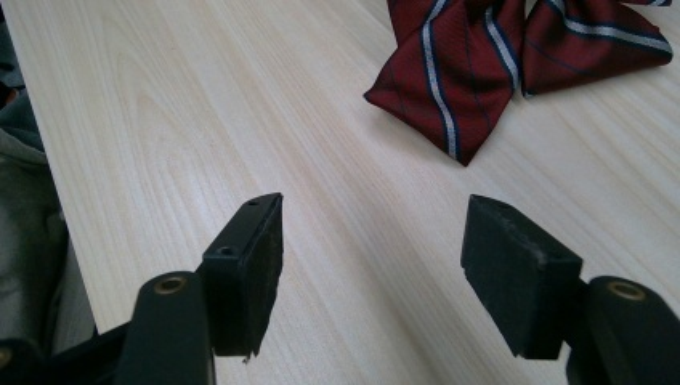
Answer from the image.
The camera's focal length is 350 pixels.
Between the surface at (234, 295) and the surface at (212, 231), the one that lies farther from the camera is the surface at (212, 231).
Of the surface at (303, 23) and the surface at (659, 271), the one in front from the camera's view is the surface at (659, 271).
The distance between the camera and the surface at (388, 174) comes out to 7 inches.
